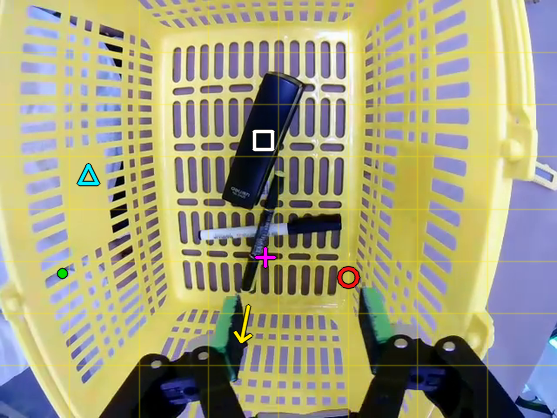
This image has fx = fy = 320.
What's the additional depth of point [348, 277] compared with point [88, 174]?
11.6 centimeters.
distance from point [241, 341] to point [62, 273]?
12.8 centimeters.
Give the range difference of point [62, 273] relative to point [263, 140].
-6.6 centimeters.
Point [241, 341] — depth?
13.9 centimeters.
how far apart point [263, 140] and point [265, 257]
12.4 centimeters.
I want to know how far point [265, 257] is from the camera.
30.9 centimeters.
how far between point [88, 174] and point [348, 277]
25.2 centimeters.
